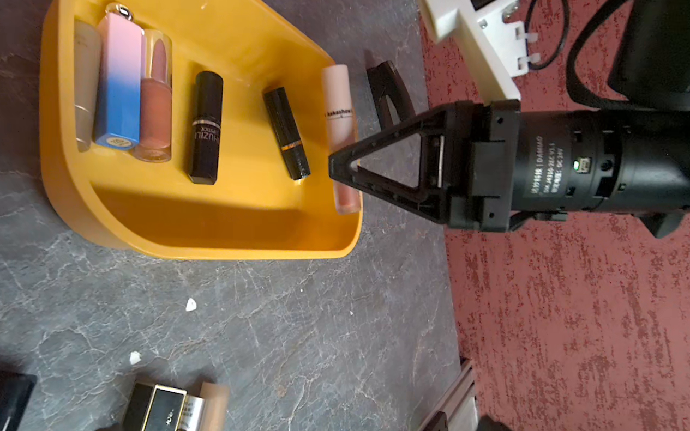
The surface at 543,385 or the surface at 289,240: which one is nearer the camera?

The surface at 289,240.

Of the surface at 83,356 and the surface at 605,152, which lies nearer to the camera?

The surface at 83,356.

need distance the surface at 605,152 to the surface at 543,385
No need to be exact.

Around 667 mm.

How far back from the lens is the surface at 415,315? No need to be exact.

Around 590 mm.

whats closer to the camera the surface at 115,187 or the surface at 380,103

The surface at 115,187.

How far apart are the surface at 289,240 and the surface at 115,187 in real space, point to point? No need to be exact.

Around 159 mm.

